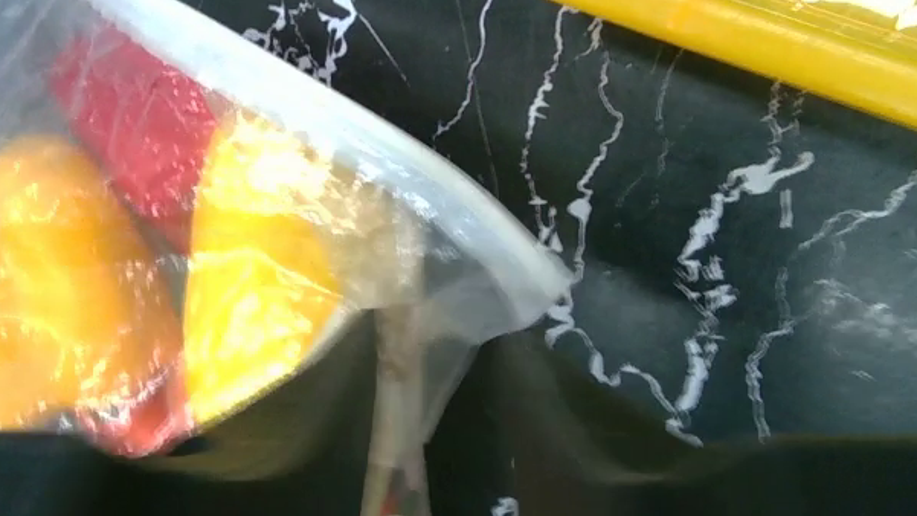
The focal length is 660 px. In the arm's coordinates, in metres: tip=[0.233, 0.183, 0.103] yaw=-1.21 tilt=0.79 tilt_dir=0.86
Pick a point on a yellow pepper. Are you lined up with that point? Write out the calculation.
Yellow pepper: pixel (22, 260)
Where the gripper would land if it went straight down: (439, 320)
Gap right in the picture: about -0.117 m
Gap up in the picture: about 0.007 m
Picture right, in the arm's axes = (cos(yaw), sin(yaw)) = (cos(-1.21), sin(-1.21)) = (0.353, -0.936)
Picture up, in the arm's axes = (-sin(yaw), cos(yaw)) = (0.936, 0.353)
Move = gap right * picture right + gap up * picture up = -0.117 * (0.353, -0.936) + 0.007 * (0.936, 0.353) = (-0.035, 0.112) m
Goal = tip + move = (0.233, 0.183) + (-0.035, 0.112) = (0.198, 0.295) m
Length of the move = sqrt((-0.035)^2 + 0.112^2) = 0.117 m
Lined up (within 0.02 m)? 0.117 >= 0.02, so no
